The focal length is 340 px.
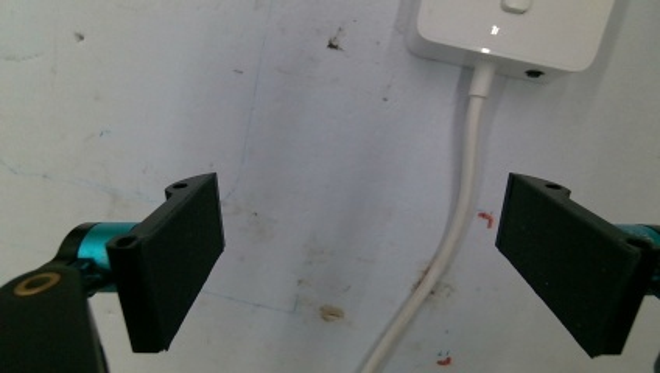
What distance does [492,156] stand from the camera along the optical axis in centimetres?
19.6

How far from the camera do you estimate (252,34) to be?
0.196m

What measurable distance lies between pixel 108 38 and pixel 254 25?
0.091 meters

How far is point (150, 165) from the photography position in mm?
212

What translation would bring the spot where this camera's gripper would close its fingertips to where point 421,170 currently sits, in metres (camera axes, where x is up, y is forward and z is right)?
(0.017, 0.087, 0.044)

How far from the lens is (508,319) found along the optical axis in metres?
0.209

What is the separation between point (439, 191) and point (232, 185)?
12.6cm

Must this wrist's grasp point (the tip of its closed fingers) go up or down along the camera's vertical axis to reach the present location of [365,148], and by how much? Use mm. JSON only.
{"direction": "up", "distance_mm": 30}

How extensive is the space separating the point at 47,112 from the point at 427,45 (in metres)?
0.233

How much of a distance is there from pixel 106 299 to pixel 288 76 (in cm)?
19.3

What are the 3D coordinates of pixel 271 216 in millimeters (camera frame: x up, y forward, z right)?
(-19, 211, -37)

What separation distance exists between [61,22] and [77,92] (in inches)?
1.63

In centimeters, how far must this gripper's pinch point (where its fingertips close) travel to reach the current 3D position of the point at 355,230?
9.7

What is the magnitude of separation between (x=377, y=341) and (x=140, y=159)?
190 mm

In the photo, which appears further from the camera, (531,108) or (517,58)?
(531,108)

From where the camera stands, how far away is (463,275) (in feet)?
0.680

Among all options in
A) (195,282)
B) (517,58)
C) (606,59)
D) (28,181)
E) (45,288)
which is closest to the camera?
(45,288)

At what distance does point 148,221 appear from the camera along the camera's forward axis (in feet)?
0.250

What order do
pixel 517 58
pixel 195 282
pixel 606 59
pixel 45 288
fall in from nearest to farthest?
pixel 45 288
pixel 195 282
pixel 517 58
pixel 606 59

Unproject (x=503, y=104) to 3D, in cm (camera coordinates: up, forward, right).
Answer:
(4.7, 19.1, 9.9)

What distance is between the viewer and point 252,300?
0.220 metres

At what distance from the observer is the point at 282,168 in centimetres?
20.6

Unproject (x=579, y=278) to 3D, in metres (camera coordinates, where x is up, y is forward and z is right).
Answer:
(-0.021, 0.076, 0.057)

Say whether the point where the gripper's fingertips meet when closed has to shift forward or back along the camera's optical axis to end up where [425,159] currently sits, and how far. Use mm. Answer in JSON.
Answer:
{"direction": "forward", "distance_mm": 85}

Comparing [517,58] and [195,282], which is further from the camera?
[517,58]

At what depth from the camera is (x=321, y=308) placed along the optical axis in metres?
0.217

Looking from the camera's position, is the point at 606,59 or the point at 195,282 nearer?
the point at 195,282
